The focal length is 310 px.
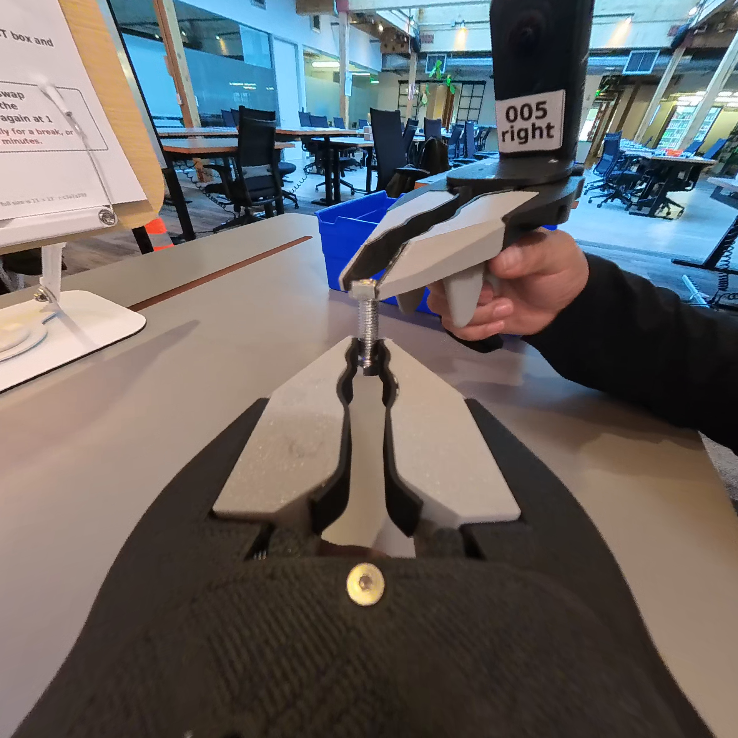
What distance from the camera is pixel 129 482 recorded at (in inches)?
8.07

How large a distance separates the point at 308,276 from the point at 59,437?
1.144 ft

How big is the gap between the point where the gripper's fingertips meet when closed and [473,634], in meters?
0.12

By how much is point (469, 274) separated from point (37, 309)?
0.48 metres

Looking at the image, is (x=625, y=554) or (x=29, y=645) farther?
(x=625, y=554)

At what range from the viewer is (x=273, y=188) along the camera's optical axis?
2941 millimetres

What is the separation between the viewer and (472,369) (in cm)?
31.8

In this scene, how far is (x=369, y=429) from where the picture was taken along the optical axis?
25.0 cm

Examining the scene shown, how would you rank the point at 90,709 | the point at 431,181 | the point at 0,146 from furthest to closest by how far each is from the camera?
the point at 431,181 > the point at 0,146 > the point at 90,709

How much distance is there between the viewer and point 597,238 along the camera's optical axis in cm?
366.5

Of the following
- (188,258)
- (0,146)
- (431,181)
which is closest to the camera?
(0,146)

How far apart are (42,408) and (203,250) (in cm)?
39.2

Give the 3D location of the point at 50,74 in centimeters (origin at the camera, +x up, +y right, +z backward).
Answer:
(22.0, -23.8, -23.1)

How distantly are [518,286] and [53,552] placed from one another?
321 millimetres

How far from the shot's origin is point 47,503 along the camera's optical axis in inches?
7.52

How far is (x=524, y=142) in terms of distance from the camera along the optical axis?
0.19m

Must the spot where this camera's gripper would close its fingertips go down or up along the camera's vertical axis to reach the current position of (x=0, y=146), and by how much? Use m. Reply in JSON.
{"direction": "up", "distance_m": 0.141}

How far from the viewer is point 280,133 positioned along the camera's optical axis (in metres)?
3.03

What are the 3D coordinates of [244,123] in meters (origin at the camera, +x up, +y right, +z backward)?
(1.820, -0.926, -2.299)

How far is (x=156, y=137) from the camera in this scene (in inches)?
25.81

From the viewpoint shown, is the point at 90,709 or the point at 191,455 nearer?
the point at 90,709

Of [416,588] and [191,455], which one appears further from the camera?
[191,455]

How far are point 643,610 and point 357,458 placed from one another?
0.18 meters

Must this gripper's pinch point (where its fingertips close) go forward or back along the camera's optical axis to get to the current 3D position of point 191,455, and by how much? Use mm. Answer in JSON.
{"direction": "forward", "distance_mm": 71}

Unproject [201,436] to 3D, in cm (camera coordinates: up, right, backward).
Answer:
(-5.1, -12.8, -23.6)

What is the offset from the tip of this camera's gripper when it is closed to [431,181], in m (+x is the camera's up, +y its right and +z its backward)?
(0.934, 0.316, -1.414)

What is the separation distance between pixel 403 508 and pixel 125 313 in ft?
1.40
